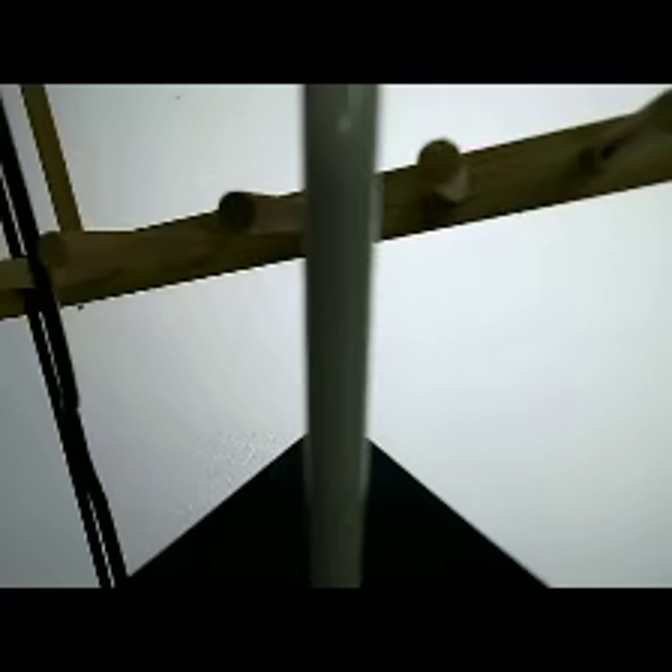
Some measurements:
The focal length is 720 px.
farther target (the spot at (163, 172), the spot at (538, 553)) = The spot at (538, 553).
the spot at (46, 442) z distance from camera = 346 millimeters.
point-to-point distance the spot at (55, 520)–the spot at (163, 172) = 180 millimeters.
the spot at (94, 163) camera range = 311 millimeters.
